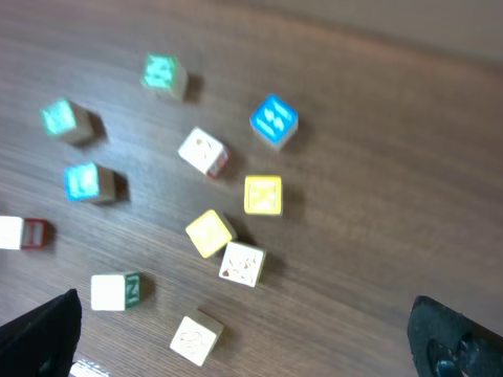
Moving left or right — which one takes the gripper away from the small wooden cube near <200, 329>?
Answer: Right.
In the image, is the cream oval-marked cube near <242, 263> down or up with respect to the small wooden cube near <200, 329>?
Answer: Up.
